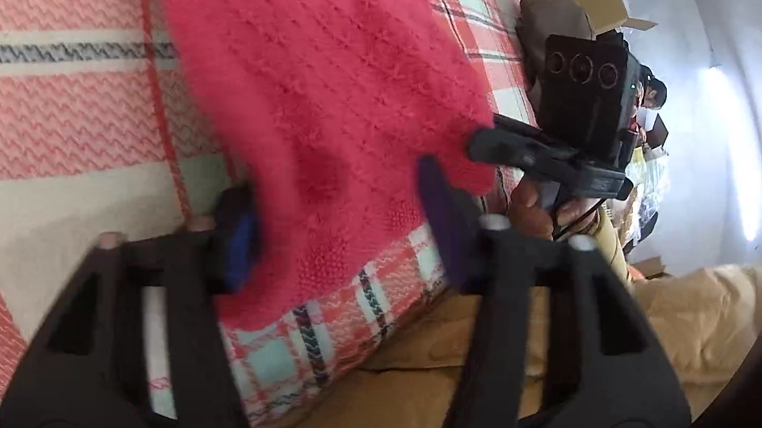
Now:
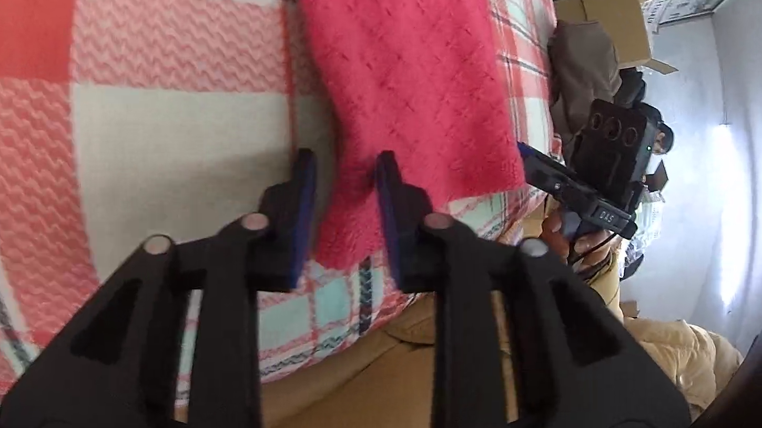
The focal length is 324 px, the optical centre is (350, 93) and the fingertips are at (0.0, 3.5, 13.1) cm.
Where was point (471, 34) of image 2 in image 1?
[404, 37]
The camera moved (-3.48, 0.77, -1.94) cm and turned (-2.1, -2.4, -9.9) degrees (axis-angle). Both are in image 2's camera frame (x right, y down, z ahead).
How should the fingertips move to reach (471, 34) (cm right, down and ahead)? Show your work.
Same point in image 1: (404, 37)
Lens distortion: too large to triangulate
Estimated depth ≈ 18.0 cm
Right of the camera ≈ 7.2 cm
Down from the camera ≈ -3.5 cm
Offset = (right, down, depth) − fingertips = (7.2, -3.5, 18.0) − (0.0, 3.5, 13.1) = (7.2, -7.0, 4.9) cm
Between the fingers? no
